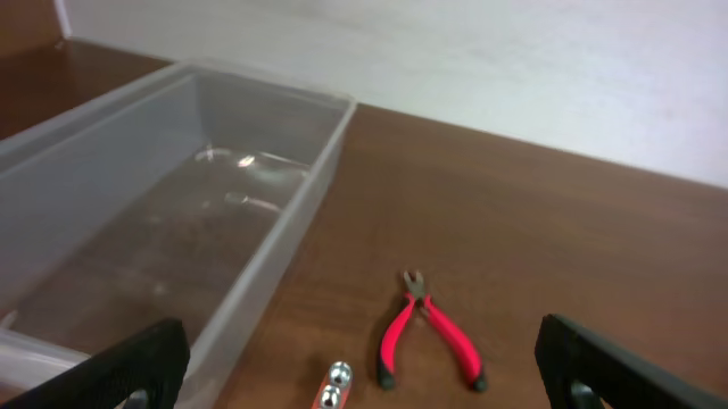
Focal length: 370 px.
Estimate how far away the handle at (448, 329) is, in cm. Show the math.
Real size: about 8.1 cm
Endpoints: (427, 295), (485, 387)
Apparent size = sqrt((485 - 427)^2 + (387 - 295)^2) = 109 px
Distance from the camera = focal length * real size / apparent size = 370 * 8.1 / 109 = 27.5 cm
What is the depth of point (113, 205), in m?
0.324
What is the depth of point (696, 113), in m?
0.564
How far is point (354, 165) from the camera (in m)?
0.473
